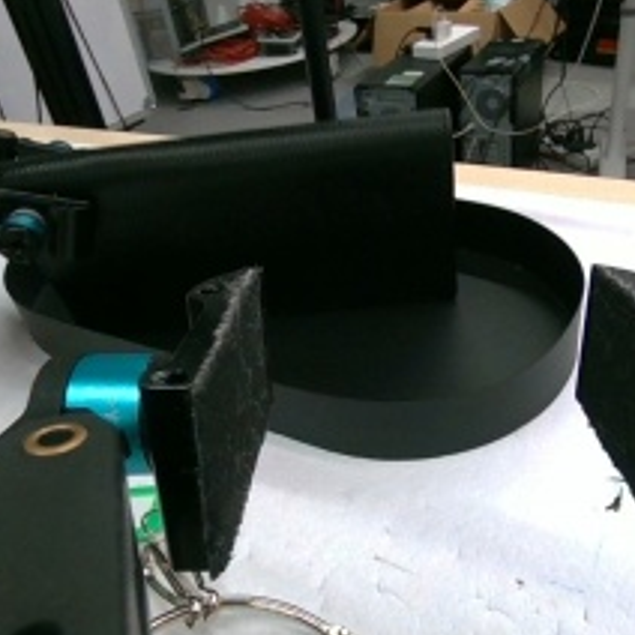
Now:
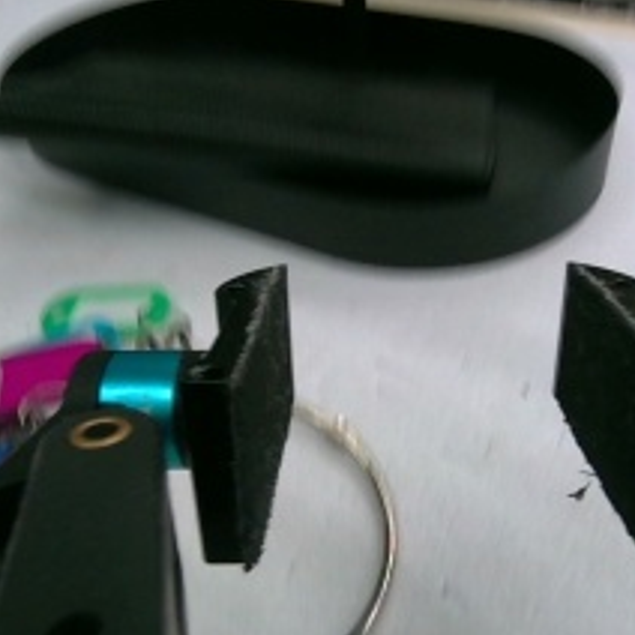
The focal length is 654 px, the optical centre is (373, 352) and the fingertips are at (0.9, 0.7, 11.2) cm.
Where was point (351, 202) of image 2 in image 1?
[336, 401]
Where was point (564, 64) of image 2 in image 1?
[534, 238]
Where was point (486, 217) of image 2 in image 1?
[461, 406]
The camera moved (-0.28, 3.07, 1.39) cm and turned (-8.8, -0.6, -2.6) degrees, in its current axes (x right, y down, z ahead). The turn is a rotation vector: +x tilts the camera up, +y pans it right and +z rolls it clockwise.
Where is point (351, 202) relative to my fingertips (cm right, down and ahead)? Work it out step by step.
Match in image 1: (336, 401)
Lens distortion: small
With the camera's turn undone = (336, 401) rotated by (8.8, 0.6, 2.6) degrees = (343, 299)
Shift in y = 299 − 202 = 97 px
Pixels from centre = 299 − 352 = -53 px
Depth = (focal length × move down − pixels from centre × move ahead) / shift = (654 × 3.07 − (-53) × 1.39) / 97 = (2007.78 − (-73.67)) / 97 = 2081.45 / 97 = 21.5 cm
Right of the camera = (x − centre x) × depth / focal length = (351 − 373) × 21.5 / 654 = -0.7 cm
Down from the camera = (y − centre y) × depth / focal length = (202 − 352) × 21.5 / 654 = -4.9 cm
From the fingertips = (right, down, depth) − fingertips = (-0.7, -4.9, 21.5) − (0.9, 0.7, 11.2) = (-1.6, -5.6, 10.3) cm
Is that point where the fingertips would close? no
